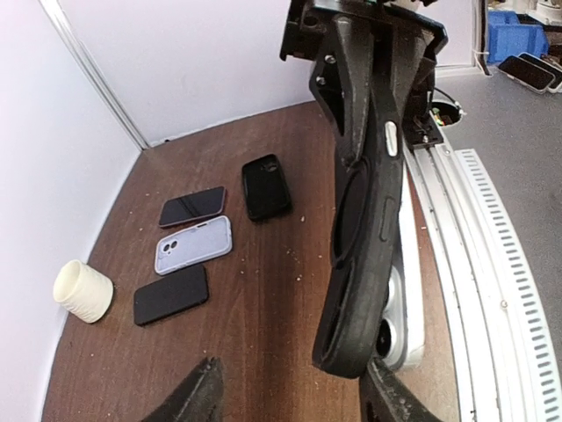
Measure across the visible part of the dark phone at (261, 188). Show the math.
Real size ≈ 7.7 cm
Opposite edges: (244, 194), (285, 181)
Apparent size = √((285 - 244)² + (194 - 181)²) = 43 px
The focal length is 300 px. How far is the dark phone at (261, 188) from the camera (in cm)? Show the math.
Depth = focal length × real size / apparent size = 300 × 7.7 / 43 = 53.7 cm
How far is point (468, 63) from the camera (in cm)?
59.4
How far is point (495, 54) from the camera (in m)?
0.560
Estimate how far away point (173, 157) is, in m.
0.723
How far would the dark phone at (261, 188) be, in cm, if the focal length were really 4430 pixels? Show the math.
Depth = focal length × real size / apparent size = 4430 × 7.7 / 43 = 793.3 cm
